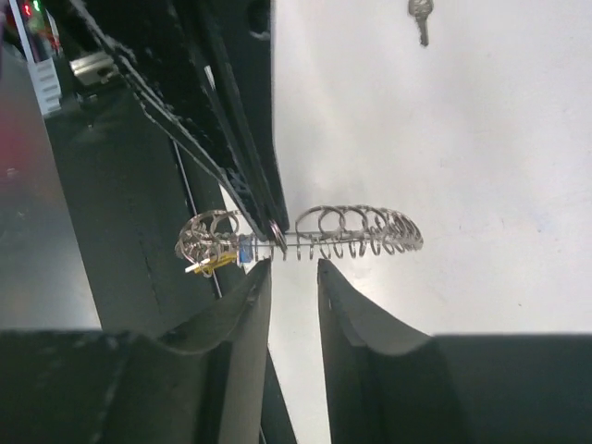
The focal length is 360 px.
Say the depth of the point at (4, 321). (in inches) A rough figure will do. Roughly 15 inches from the viewpoint.
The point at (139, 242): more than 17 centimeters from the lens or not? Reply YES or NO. YES
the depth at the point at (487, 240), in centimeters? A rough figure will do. Roughly 37 centimeters from the viewpoint.
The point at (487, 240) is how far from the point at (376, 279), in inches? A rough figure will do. Somewhere around 5 inches.
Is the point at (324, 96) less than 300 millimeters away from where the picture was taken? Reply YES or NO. NO
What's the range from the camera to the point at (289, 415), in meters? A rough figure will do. Roughly 0.38 meters.
